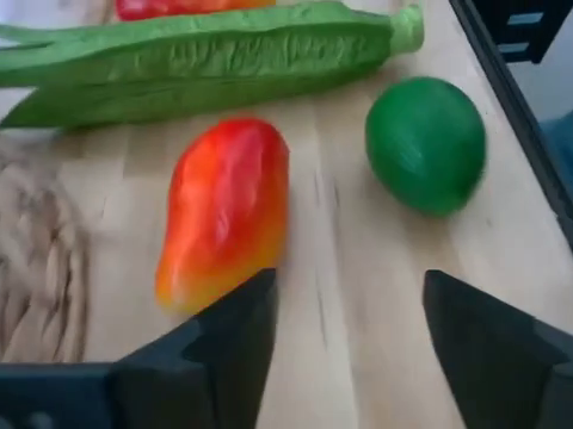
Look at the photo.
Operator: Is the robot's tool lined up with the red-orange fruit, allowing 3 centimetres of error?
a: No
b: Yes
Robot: a: No
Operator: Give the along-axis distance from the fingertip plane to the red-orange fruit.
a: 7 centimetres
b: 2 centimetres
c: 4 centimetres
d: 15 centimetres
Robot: a: 7 centimetres
